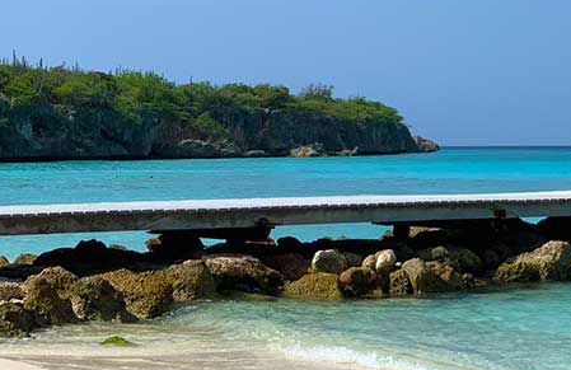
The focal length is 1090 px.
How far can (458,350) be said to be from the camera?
11.6 m

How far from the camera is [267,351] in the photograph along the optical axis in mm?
11104

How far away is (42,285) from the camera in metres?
12.5

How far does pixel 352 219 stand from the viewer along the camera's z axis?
17.9 meters

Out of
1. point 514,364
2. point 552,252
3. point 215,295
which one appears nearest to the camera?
point 514,364

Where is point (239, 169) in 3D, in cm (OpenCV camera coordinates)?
(-297, -98, 7024)

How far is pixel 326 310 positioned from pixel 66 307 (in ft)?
11.3

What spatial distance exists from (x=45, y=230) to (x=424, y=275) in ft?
17.9

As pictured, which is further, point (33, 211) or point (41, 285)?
point (33, 211)

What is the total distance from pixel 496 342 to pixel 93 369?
15.9ft

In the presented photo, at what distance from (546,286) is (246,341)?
7006 mm

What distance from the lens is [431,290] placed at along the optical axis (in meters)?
15.8

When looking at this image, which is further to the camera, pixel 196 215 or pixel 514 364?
pixel 196 215

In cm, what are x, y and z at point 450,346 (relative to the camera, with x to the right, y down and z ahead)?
(175, 171, 1185)

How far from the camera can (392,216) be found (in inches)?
730

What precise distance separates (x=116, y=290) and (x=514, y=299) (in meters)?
5.85

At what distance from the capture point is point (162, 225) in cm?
1641

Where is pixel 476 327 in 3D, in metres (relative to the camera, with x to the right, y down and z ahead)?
(2.25, 1.68, 13.22)

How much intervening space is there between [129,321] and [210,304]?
163 centimetres

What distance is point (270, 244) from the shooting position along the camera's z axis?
700 inches

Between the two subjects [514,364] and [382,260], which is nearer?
[514,364]

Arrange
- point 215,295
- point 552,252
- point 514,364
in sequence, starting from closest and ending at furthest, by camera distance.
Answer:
point 514,364 < point 215,295 < point 552,252

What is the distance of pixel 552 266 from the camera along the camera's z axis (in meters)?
17.6
